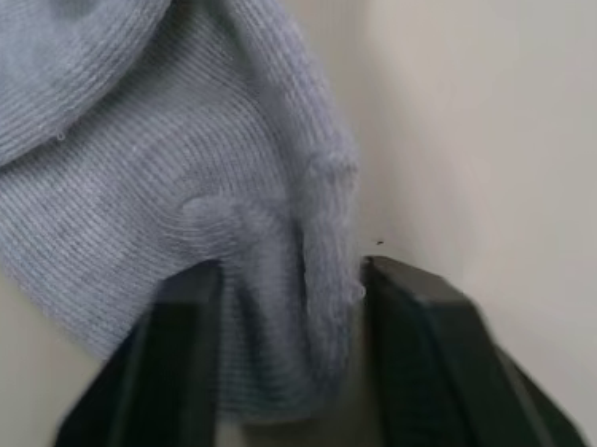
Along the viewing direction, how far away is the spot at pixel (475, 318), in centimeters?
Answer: 7.4cm
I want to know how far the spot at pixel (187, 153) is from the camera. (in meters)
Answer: 0.099m
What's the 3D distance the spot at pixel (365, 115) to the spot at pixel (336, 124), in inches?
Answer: 1.0in
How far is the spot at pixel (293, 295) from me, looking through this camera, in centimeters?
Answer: 9.1cm
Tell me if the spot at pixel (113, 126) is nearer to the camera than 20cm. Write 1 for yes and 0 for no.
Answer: 1
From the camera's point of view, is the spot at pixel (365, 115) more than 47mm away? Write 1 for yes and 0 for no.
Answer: 1
